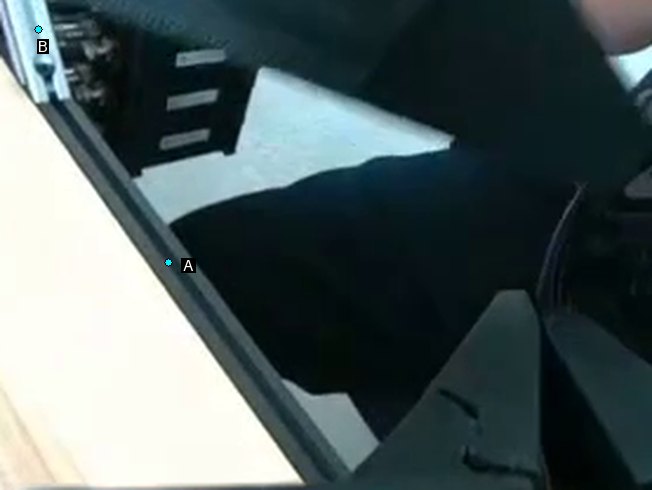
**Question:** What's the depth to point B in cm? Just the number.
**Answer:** 46.3

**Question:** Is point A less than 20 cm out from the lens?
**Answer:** no

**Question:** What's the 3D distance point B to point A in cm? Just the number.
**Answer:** 16.6

